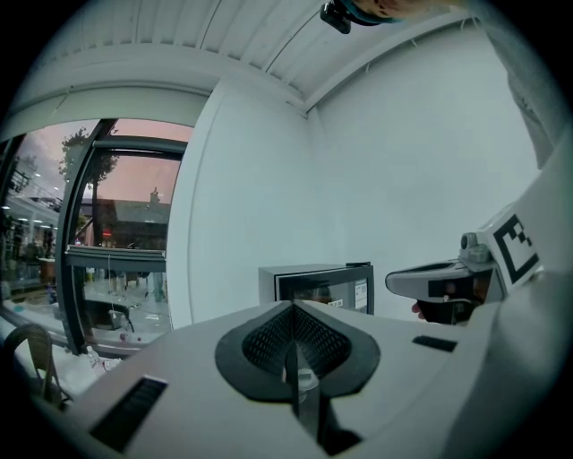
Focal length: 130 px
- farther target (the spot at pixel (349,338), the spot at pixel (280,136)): the spot at pixel (280,136)
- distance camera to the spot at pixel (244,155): 770 millimetres
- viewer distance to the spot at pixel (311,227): 971 millimetres
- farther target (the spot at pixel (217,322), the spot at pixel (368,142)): the spot at pixel (368,142)
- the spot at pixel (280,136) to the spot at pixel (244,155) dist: 414 millimetres
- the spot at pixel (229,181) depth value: 694 millimetres
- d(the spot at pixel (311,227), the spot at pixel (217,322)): 930 millimetres
